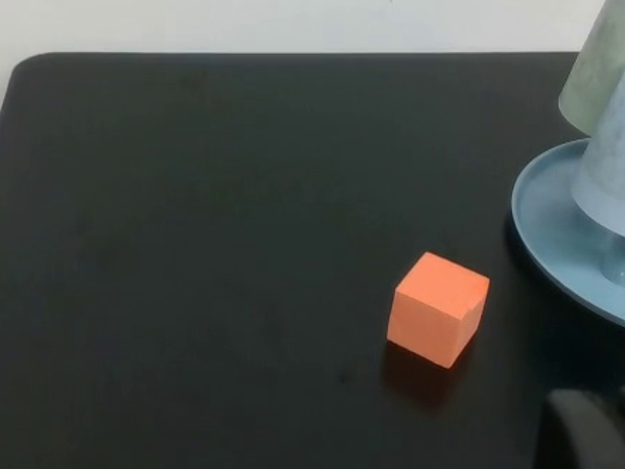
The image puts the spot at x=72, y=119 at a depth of 60.2 cm.
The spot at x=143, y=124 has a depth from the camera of 60.1 cm.
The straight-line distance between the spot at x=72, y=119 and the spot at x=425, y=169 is 24.9 cm.
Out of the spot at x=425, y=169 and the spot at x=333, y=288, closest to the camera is the spot at x=333, y=288.
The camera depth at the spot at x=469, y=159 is 59.2 cm.
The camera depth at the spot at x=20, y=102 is 61.5 cm.
